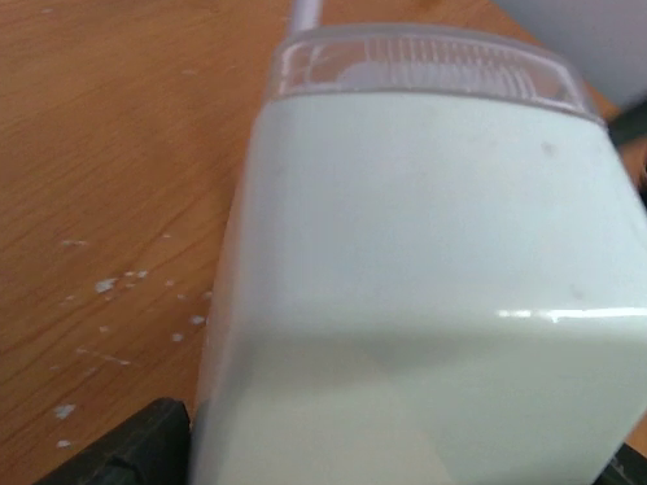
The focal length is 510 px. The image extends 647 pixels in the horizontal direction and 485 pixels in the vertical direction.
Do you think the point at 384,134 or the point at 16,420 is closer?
the point at 384,134

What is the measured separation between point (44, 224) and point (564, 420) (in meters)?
0.240

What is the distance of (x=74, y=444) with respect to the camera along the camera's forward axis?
0.652 ft

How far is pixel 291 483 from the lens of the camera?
0.219ft

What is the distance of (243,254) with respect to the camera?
0.061 meters

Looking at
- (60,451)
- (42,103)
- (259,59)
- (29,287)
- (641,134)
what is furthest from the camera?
(259,59)

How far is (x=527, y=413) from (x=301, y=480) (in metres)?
0.030

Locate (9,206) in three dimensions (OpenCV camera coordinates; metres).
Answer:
(-0.143, -0.016, 0.237)

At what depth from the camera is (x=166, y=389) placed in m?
0.220

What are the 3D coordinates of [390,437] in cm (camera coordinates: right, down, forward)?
(0.8, 2.4, 6.2)

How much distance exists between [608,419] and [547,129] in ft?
0.127

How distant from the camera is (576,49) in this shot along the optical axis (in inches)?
21.10

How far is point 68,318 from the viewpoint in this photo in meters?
0.221

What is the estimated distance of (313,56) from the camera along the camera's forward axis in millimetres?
75

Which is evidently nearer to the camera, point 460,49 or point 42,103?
point 460,49

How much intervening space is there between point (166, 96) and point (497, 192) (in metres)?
0.277

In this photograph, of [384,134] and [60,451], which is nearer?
[384,134]

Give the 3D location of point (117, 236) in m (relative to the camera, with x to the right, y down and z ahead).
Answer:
(-0.098, -0.003, 0.248)

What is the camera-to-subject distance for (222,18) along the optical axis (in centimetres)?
35.6

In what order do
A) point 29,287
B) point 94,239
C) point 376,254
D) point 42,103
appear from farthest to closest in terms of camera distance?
point 42,103
point 94,239
point 29,287
point 376,254

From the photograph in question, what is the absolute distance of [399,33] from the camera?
79 millimetres

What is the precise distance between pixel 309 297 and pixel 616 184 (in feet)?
0.145

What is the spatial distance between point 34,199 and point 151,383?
104mm
